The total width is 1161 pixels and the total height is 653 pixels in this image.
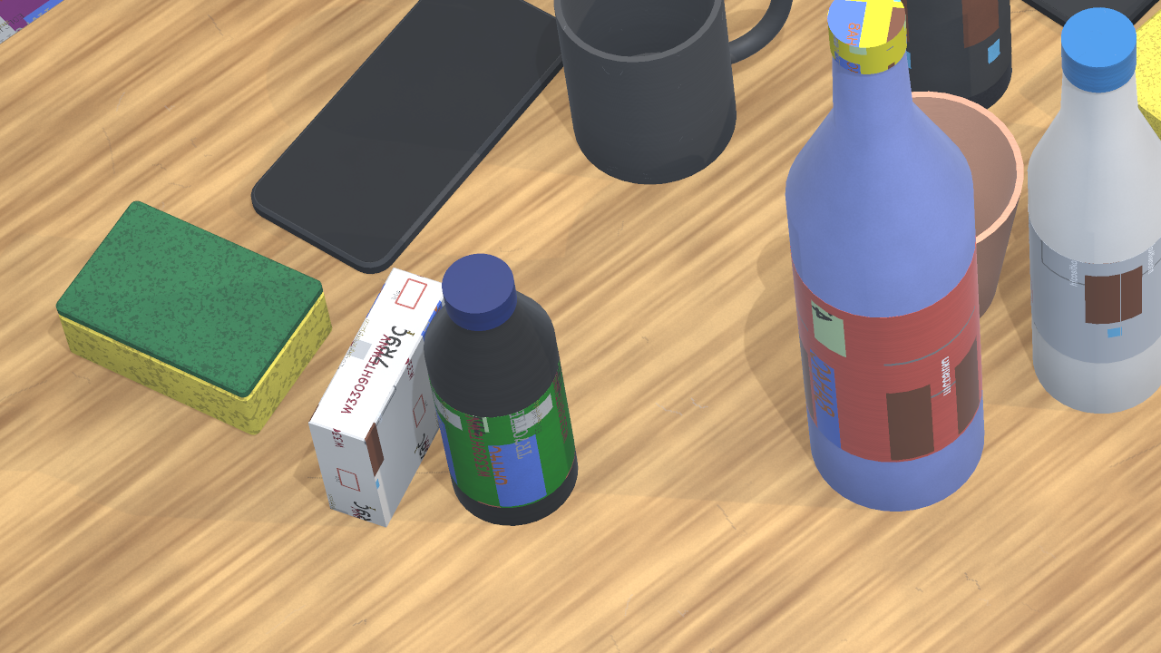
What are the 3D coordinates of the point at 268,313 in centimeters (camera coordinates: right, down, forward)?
(-13.8, -0.6, 213.1)

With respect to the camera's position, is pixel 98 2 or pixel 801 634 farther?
pixel 98 2

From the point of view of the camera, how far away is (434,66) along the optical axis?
7.334 ft

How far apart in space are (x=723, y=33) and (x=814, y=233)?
0.760 ft

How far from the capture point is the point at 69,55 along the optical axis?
2269 mm

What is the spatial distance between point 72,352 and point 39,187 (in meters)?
0.10

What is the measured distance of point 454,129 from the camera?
2.21 m

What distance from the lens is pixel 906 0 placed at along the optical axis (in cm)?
213.7

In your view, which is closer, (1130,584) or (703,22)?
(1130,584)

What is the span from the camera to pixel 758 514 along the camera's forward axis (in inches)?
82.41

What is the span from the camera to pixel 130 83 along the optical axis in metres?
2.26

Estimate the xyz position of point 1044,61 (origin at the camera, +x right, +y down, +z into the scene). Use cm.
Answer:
(21.2, -12.1, 221.5)

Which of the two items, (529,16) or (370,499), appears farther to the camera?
(529,16)

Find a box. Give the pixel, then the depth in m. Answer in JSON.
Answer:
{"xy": [380, 404], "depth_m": 2.058}

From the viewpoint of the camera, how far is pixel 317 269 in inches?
86.12

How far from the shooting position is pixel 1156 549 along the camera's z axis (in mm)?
2065

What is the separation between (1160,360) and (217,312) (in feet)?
1.36

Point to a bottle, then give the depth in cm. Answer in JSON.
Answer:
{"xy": [885, 278], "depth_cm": 194.1}

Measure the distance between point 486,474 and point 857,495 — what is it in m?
0.16
